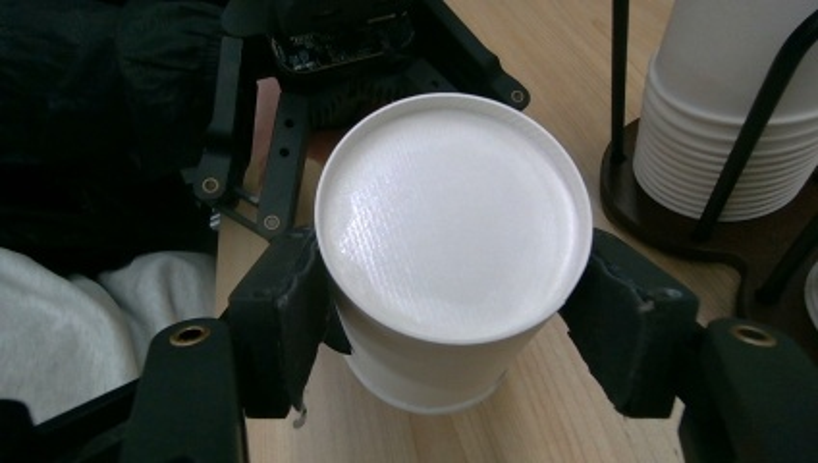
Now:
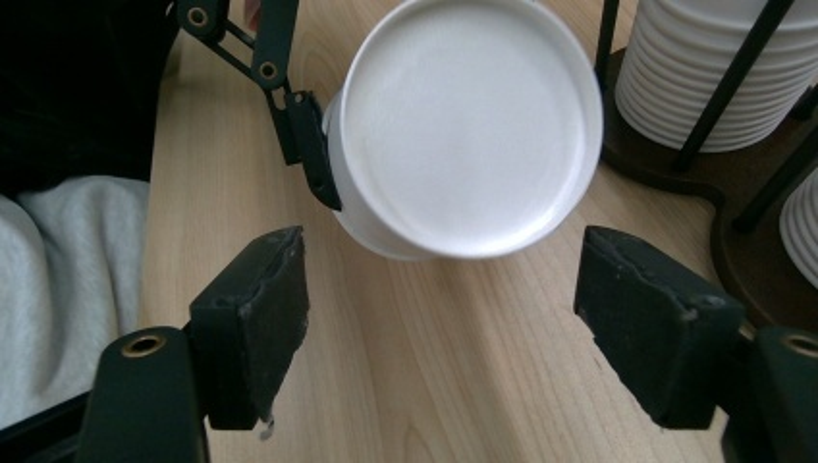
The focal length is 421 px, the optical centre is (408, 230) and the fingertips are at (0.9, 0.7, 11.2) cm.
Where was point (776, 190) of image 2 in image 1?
[798, 258]
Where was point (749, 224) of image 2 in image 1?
[773, 295]
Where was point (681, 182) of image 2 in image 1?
[703, 251]
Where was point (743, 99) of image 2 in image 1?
[752, 177]
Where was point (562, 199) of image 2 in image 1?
[561, 283]
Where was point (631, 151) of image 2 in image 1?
[651, 222]
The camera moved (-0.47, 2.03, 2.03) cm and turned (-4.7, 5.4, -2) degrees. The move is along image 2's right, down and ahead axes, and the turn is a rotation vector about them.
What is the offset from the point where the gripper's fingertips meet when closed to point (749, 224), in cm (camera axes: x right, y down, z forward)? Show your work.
In image 1: (773, 295)
Lens distortion: small
Without the rotation = (773, 295) rotated by (4.7, -5.4, 2) degrees = (704, 268)
Disparity in x = 704 − 749 = -45 px
Pixels from centre = 704 − 408 = 296 px
Depth = (focal length × move right − pixels from centre × move ahead) / disparity = (421 × (-0.47) − 296 × 2.03) / (-45) = (-197.87 − 600.88) / (-45) = -798.75 / (-45) = 17.8 cm
Right of the camera ≈ 14.6 cm
Down from the camera ≈ -0.3 cm
Offset = (right, down, depth) − fingertips = (14.6, -0.3, 17.8) − (0.9, 0.7, 11.2) = (13.7, -1.0, 6.6) cm
Would the fingertips close on that exact spot? no
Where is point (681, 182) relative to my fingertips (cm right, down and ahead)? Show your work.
In image 1: (703, 251)
Lens distortion: small
Without the rotation = (703, 251) rotated by (4.7, -5.4, 2) degrees = (647, 225)
Disparity in y = 225 − 182 = 43 px
Pixels from centre = 225 − 230 = -5 px
Depth = (focal length × move down − pixels from centre × move ahead) / disparity = (421 × 2.03 − (-5) × 2.03) / 43 = (854.63 − (-10.15)) / 43 = 864.78 / 43 = 20.1 cm
Right of the camera ≈ 13.2 cm
Down from the camera ≈ -2.3 cm
Offset = (right, down, depth) − fingertips = (13.2, -2.3, 20.1) − (0.9, 0.7, 11.2) = (12.3, -3.0, 8.9) cm
Would the fingertips close on that exact spot? no
